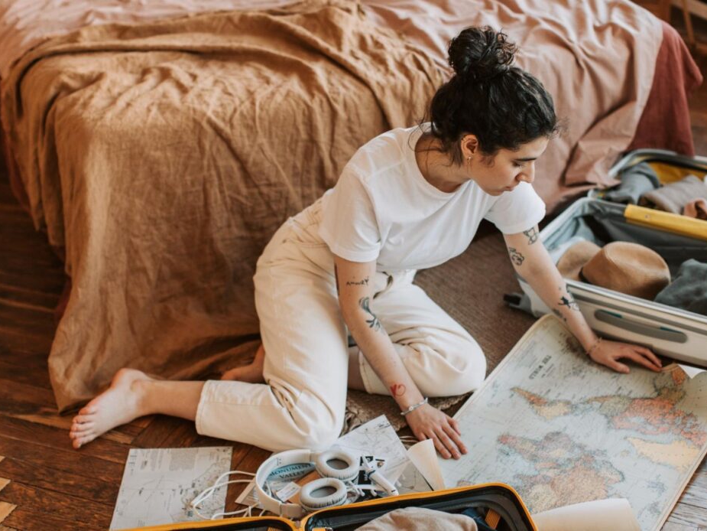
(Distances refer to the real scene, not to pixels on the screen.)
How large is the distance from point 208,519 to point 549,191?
129 cm

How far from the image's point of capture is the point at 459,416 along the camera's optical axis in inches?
65.3

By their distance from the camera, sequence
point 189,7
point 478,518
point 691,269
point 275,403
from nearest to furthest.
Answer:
point 478,518
point 275,403
point 691,269
point 189,7

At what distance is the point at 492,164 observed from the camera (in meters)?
1.39

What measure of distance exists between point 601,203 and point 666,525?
0.92 m

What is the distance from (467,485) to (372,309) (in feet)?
1.28

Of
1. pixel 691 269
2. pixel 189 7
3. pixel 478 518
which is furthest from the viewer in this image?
pixel 189 7

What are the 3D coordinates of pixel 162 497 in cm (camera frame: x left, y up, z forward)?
(34, -41, 150)

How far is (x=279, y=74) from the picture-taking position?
1991 millimetres

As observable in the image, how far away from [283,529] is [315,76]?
1.08m

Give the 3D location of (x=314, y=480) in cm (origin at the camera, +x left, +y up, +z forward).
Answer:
(7, -37, 145)

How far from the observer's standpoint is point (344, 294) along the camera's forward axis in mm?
1554

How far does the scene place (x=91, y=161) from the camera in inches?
67.9

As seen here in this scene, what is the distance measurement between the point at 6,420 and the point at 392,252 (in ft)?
2.75

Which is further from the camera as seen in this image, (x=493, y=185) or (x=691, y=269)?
(x=691, y=269)

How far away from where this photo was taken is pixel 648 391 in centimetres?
172

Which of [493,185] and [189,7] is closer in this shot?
[493,185]

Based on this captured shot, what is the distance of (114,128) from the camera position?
175cm

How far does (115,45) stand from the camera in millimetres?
2067

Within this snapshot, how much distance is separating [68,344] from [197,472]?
410 millimetres

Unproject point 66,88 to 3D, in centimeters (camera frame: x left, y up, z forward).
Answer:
(65, 40, 191)

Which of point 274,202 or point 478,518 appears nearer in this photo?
point 478,518

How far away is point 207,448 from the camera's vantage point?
160cm
